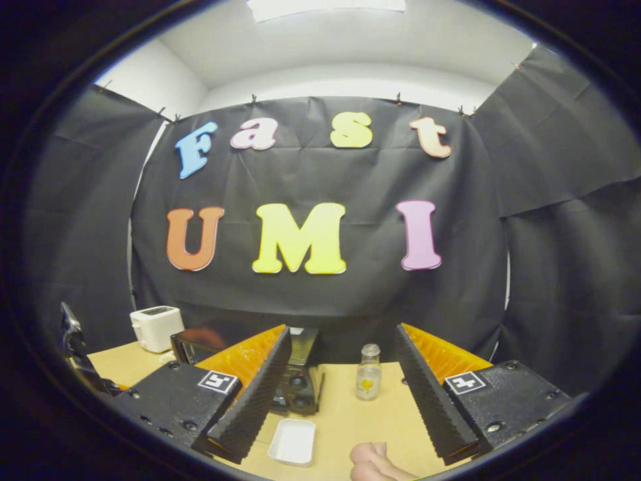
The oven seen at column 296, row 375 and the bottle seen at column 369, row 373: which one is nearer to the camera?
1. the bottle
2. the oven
2

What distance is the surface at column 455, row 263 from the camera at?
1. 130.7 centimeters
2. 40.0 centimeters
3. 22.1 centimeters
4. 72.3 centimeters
4

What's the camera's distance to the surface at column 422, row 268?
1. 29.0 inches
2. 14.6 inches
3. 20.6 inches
1

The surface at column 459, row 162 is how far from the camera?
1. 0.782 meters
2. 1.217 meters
1

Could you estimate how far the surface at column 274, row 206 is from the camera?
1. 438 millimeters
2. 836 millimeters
2

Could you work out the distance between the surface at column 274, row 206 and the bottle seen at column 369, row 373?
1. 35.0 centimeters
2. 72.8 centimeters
2

